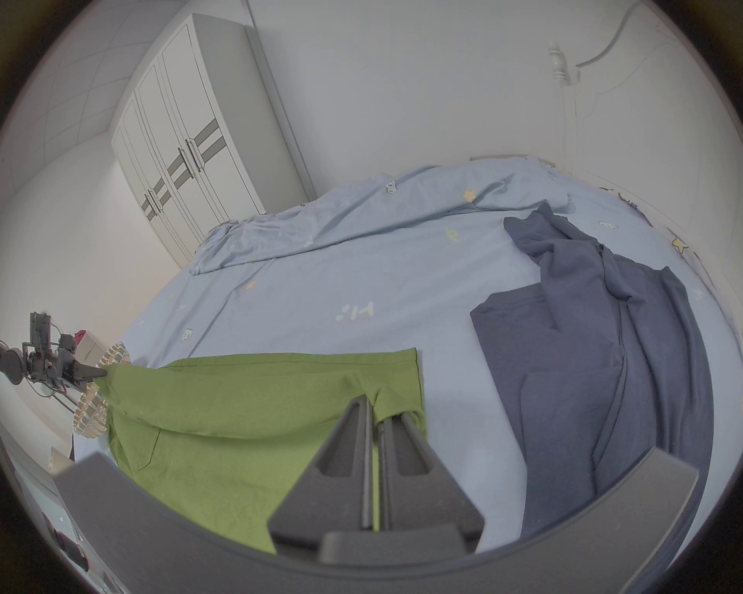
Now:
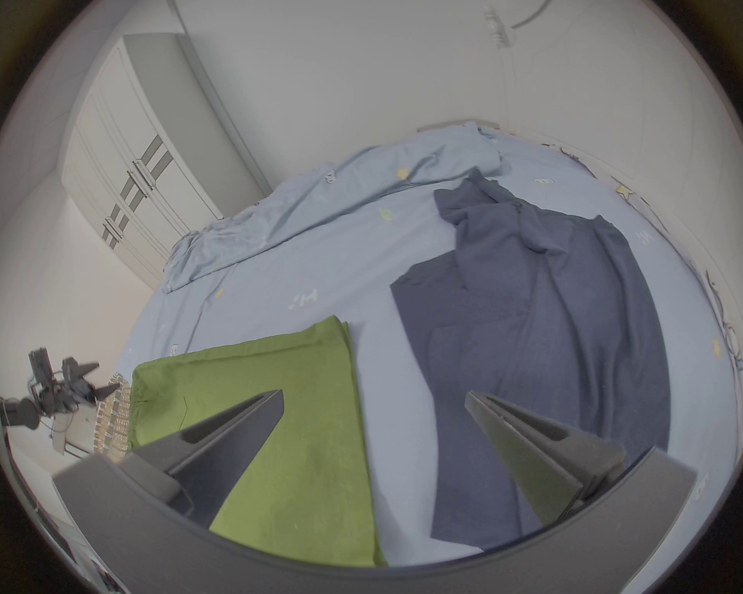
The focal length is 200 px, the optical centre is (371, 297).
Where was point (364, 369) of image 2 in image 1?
[437, 413]
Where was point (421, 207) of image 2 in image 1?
[490, 233]
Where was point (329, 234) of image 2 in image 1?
[387, 244]
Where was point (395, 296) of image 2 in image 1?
[475, 326]
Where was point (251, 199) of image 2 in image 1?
[296, 201]
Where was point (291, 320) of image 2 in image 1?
[338, 333]
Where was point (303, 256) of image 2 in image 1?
[355, 262]
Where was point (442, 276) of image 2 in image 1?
[530, 311]
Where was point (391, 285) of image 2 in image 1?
[471, 313]
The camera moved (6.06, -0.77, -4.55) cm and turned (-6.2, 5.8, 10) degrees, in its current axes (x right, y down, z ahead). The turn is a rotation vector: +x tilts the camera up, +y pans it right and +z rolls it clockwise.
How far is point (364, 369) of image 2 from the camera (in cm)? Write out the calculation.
In image 1: (437, 413)
Lens distortion: too large to triangulate
Depth: about 20.5 cm
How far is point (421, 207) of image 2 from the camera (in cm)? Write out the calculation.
In image 1: (490, 233)
Lens distortion: too large to triangulate
Depth: about 37.1 cm
